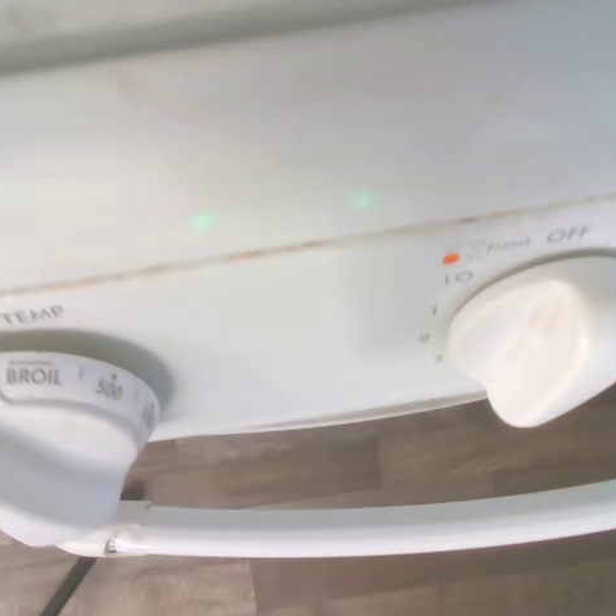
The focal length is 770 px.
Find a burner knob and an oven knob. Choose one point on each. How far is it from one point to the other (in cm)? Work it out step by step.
Burner knob: at (547, 336), depth ≈ 18.0 cm
Oven knob: at (19, 444), depth ≈ 17.4 cm
Gap across the image ≈ 12.3 cm
Depth gap = 18.0 - 17.4 = 0.6 cm
Straight-line distance = √(gap across the image² + depth gap²) = √(12.3² + 0.6²) = 12.3 cm
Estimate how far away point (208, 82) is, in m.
0.141
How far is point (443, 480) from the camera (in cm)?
106.9
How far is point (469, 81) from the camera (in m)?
0.144
